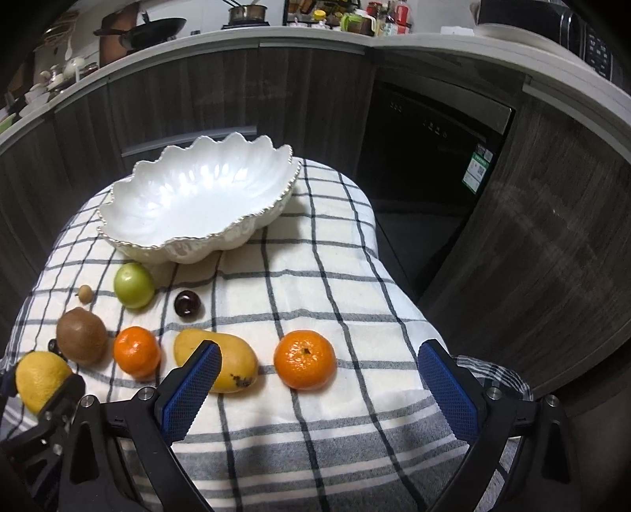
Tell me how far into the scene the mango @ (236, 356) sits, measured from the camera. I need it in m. 0.159 m
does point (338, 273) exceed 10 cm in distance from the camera yes
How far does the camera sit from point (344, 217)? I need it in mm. 334 mm
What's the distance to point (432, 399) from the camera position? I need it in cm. 16.2 cm
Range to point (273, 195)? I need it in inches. 12.2 in
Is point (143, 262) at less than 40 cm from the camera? yes
